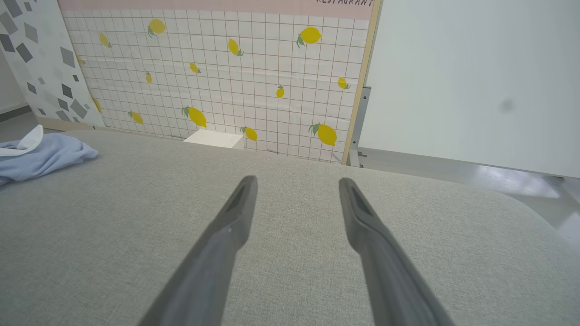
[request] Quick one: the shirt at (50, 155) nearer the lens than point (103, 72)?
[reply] yes
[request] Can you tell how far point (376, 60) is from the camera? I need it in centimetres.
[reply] 92.8 cm
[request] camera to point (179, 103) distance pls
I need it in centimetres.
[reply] 100.9 cm
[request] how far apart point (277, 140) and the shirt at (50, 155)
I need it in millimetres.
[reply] 740 mm
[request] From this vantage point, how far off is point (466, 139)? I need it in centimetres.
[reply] 102.3 cm
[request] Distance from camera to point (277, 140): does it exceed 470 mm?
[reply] yes
